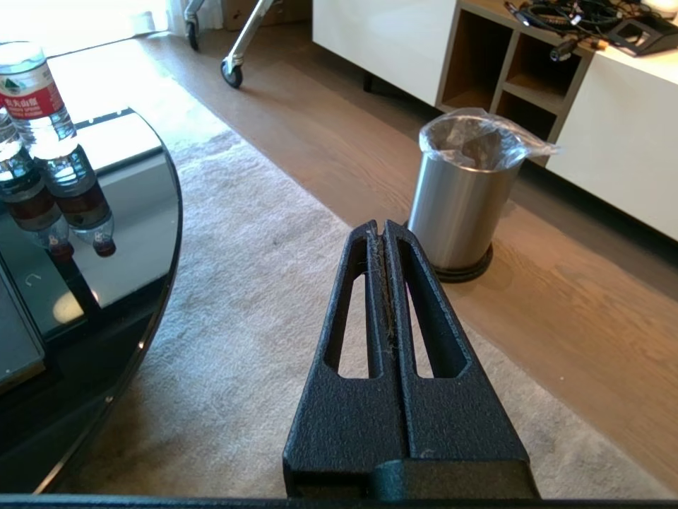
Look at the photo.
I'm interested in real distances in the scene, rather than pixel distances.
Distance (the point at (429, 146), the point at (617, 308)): 58.0 centimeters.
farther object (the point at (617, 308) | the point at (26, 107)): The point at (617, 308).
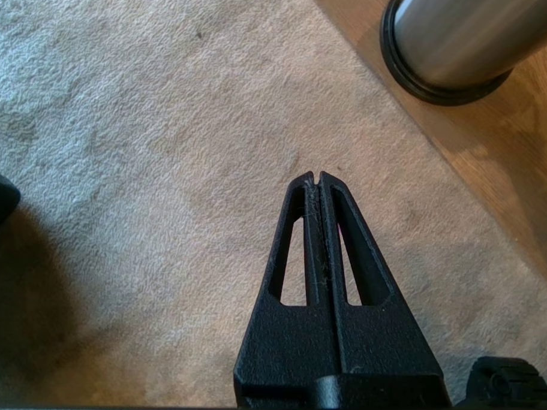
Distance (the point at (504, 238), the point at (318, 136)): 35.1 centimeters.
